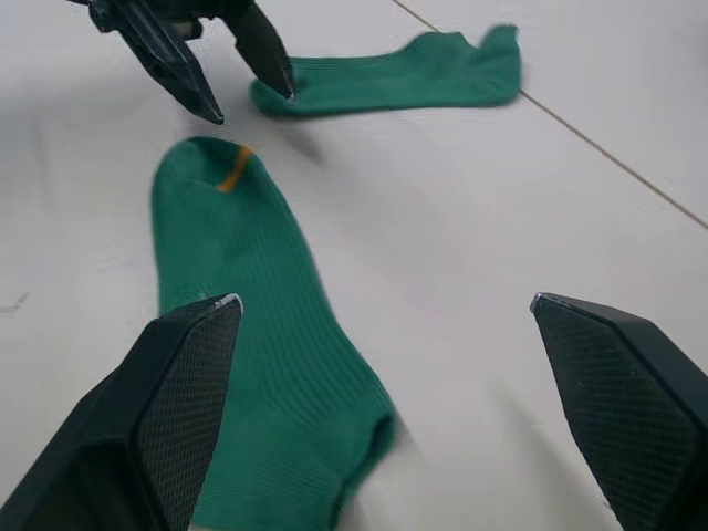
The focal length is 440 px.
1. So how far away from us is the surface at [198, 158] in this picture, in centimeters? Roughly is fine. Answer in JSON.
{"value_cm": 25}
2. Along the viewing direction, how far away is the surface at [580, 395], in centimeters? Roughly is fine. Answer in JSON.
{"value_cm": 8}
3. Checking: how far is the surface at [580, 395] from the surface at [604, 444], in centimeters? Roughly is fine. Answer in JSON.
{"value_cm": 1}
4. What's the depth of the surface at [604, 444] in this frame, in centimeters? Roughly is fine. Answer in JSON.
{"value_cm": 7}
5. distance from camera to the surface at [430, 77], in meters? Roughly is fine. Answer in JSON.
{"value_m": 0.33}
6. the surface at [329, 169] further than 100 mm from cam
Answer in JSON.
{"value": true}
